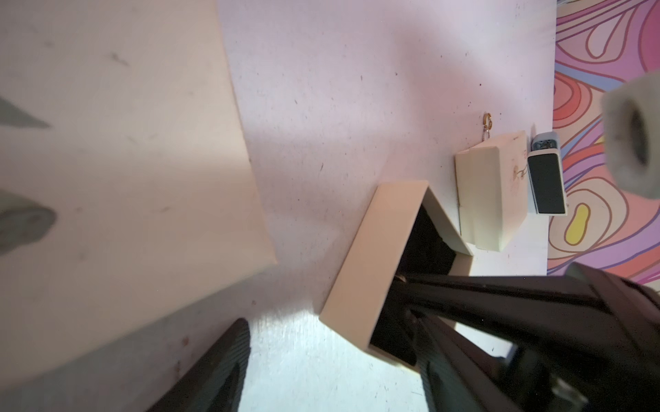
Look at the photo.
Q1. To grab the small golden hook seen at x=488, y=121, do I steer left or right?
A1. right

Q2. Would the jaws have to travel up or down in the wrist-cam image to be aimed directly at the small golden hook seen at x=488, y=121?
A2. up

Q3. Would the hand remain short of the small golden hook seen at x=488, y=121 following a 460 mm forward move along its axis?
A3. no

